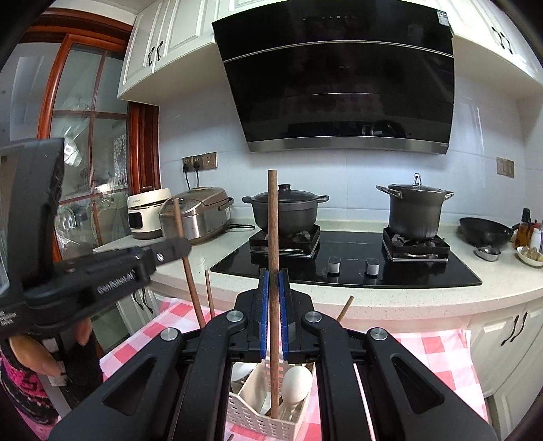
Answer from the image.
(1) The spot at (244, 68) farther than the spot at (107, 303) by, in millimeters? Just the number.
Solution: 562
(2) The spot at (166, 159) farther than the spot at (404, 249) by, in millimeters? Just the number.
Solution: 674
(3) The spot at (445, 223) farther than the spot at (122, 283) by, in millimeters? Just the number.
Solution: 683
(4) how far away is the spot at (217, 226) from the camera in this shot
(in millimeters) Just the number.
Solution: 900
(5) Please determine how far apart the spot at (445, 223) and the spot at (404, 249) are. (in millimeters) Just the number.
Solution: 509
